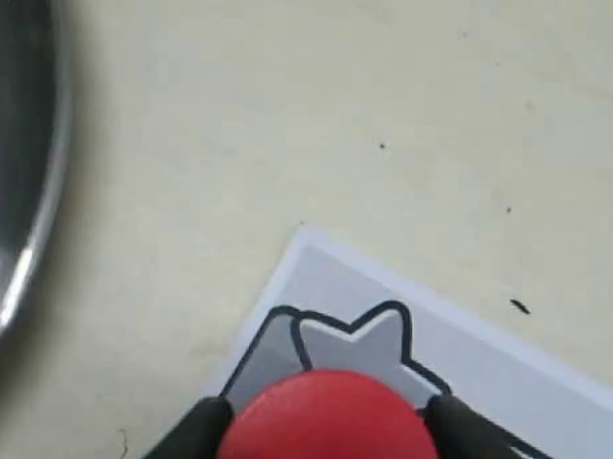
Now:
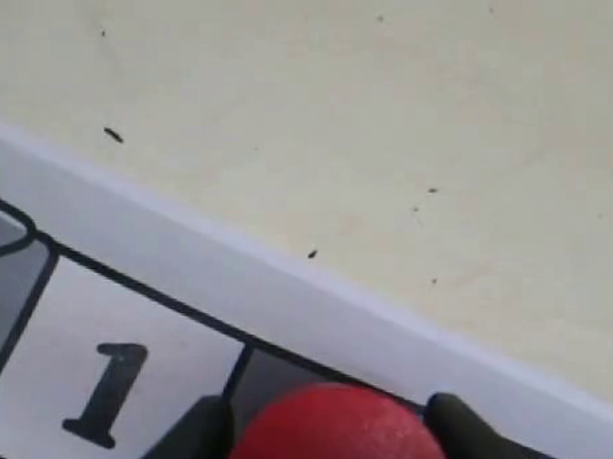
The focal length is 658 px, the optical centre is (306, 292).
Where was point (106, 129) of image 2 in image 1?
[512, 300]
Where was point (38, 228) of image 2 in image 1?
[451, 393]
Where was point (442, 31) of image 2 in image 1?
out of view
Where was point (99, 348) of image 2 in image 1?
out of view
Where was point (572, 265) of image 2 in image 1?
out of view
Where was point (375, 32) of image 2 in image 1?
out of view
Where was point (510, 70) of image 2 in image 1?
out of view
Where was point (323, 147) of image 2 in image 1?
out of view
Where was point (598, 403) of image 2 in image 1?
out of view
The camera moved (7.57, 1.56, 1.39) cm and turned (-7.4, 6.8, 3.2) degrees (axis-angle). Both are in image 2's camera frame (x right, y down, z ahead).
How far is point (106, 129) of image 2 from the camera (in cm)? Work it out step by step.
In image 1: (512, 300)
Lens distortion: small
Corrected for the turn = (512, 300) rotated by (7.4, -6.8, -3.2) degrees = (428, 206)
Disparity in x = 428 − 106 = 322 px
Pixels from centre = 428 − 306 = 122 px
Depth = (focal length × move right − pixels from centre × move ahead) ÷ disparity = (658 × 7.57 − 122 × 1.39) ÷ 322 = (4981.06 − 169.58) ÷ 322 = 4811.48 ÷ 322 = 14.9 cm
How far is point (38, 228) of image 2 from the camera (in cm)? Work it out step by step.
In image 1: (451, 393)
Lens distortion: small
Corrected for the turn = (451, 393) rotated by (7.4, -6.8, -3.2) degrees = (373, 300)
Disparity in x = 373 − 38 = 335 px
Pixels from centre = 373 − 306 = 67 px
Depth = (focal length × move right − pixels from centre × move ahead) ÷ disparity = (658 × 7.57 − 67 × 1.39) ÷ 335 = (4981.06 − 93.13) ÷ 335 = 4887.93 ÷ 335 = 14.6 cm
